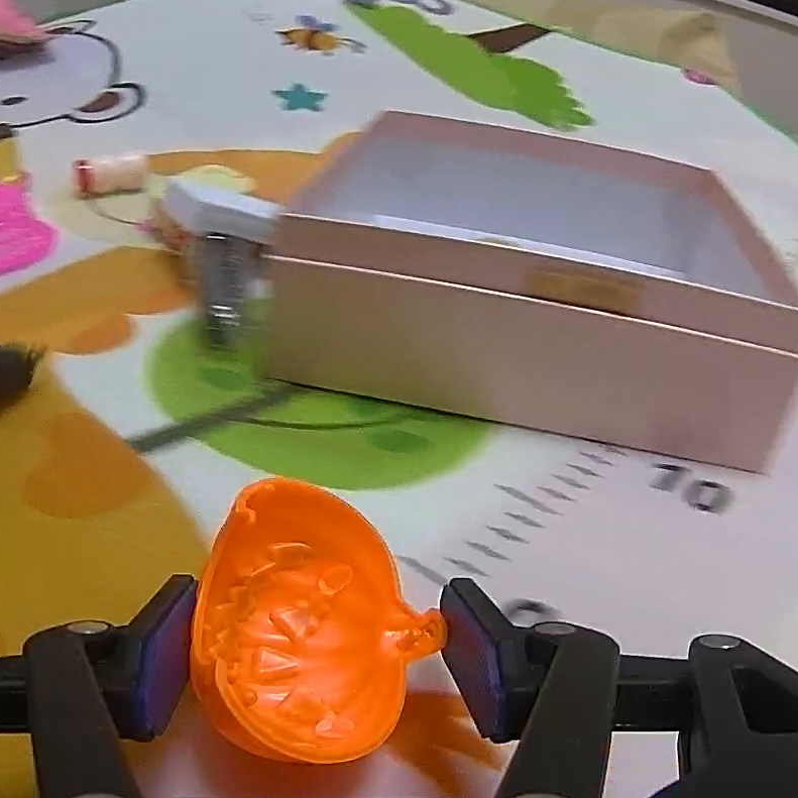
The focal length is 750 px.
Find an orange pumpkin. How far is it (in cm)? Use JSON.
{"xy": [303, 632], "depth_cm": 13.1}
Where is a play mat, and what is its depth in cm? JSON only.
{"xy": [509, 66], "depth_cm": 69.9}
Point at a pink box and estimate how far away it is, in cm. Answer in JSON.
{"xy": [520, 340], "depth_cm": 24.6}
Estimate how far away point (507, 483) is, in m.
0.239
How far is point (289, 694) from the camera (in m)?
0.122
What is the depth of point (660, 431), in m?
0.249
